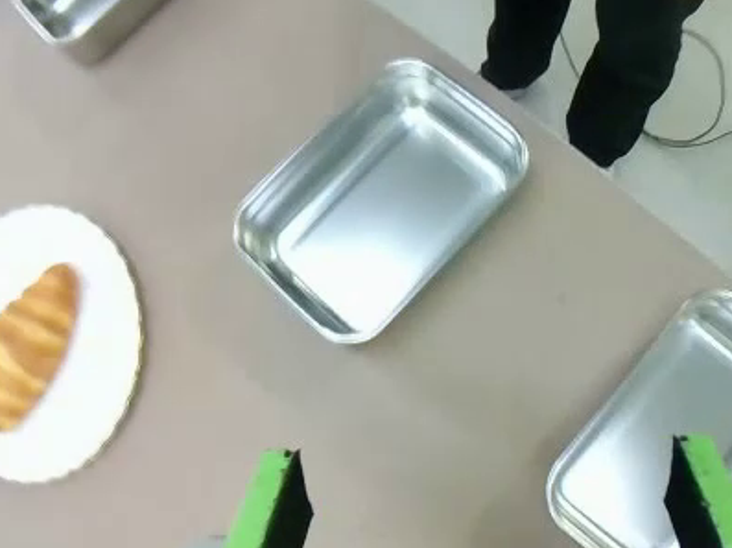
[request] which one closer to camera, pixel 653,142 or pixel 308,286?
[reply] pixel 308,286
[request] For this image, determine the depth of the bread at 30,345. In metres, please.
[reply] 0.461 meters
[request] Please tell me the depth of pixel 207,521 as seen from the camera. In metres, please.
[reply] 0.448 meters
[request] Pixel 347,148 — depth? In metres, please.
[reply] 0.471 meters
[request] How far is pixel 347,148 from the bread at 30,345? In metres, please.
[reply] 0.281 meters
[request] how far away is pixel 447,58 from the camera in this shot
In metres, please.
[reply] 0.504 meters
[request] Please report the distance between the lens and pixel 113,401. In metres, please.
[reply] 0.466 meters
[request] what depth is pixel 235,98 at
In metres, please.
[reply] 0.527 meters
